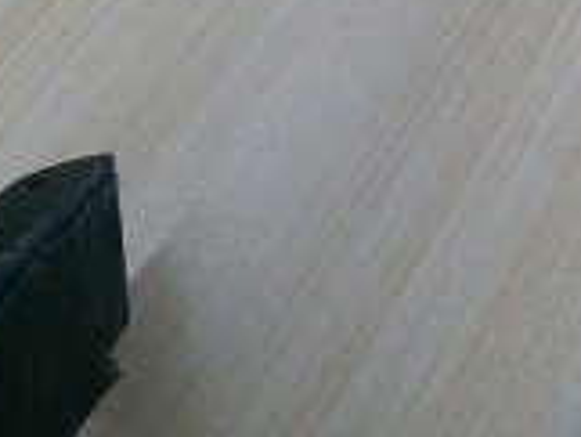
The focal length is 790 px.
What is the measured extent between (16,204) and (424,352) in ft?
0.177

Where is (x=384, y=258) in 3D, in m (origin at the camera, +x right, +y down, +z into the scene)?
(0.013, 0.005, 0.109)

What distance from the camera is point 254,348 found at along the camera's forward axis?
10.6cm

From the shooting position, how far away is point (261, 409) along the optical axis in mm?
103

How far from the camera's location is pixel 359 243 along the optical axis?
0.362 feet

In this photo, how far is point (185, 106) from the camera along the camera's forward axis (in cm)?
12.1

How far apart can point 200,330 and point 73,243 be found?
0.033 meters

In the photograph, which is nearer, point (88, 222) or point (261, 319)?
point (88, 222)

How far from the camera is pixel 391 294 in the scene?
0.107m

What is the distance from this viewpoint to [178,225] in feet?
0.373

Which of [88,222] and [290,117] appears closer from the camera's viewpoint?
[88,222]

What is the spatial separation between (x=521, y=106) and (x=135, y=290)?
0.063 m

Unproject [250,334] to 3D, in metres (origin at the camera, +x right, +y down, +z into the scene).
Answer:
(-0.005, 0.015, 0.107)

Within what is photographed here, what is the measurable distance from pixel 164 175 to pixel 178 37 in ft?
0.080

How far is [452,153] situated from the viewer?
0.375 feet

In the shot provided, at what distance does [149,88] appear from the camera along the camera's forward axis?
0.123 meters

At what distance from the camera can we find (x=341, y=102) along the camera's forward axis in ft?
0.391

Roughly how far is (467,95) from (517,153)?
0.012 metres

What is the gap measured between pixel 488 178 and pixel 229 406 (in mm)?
48

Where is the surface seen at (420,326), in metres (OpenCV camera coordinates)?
(0.018, 0.014, 0.105)

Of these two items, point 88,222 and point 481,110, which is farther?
point 481,110
